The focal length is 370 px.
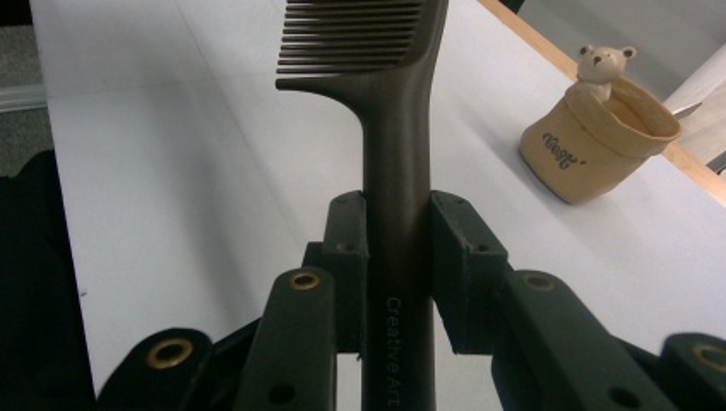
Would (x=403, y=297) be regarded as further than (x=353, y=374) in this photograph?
No

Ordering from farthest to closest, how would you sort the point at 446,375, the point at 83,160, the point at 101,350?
the point at 83,160 > the point at 446,375 > the point at 101,350

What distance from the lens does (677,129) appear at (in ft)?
0.84

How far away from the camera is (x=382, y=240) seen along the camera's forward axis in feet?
0.29

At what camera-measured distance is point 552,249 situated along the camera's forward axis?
0.879 feet

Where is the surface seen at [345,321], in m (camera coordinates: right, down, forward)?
(-0.003, 0.023, 0.074)

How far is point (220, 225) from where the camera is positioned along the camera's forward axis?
8.57 inches

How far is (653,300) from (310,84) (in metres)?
0.29

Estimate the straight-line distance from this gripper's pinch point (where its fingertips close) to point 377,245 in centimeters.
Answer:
2.4

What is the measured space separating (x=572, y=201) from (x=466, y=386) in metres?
0.18

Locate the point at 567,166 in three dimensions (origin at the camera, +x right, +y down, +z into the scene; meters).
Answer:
(0.157, -0.030, 0.282)

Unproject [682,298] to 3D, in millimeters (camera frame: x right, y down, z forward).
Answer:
(233, 67, 268)

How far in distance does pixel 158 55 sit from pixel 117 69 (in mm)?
33

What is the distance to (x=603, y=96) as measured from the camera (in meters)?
0.26

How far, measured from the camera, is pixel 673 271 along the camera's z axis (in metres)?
0.28

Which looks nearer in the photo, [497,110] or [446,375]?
[446,375]

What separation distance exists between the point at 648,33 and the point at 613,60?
1624 mm

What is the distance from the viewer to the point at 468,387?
0.19 m

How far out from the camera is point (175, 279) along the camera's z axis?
7.58 inches

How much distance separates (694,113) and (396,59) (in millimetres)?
2088

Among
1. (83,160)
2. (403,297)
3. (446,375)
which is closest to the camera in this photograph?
(403,297)

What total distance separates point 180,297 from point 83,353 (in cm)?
4.6

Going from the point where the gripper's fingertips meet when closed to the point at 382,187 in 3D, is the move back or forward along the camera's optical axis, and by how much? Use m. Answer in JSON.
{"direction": "back", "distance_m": 0.022}

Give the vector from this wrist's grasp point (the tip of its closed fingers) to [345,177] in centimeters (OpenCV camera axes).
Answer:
(-2.1, -2.9, 15.2)

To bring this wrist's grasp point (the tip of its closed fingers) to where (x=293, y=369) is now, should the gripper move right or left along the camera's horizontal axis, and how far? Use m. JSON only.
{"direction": "left", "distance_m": 0.018}

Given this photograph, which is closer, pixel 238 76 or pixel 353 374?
pixel 353 374

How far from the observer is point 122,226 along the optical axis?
20.3 centimetres
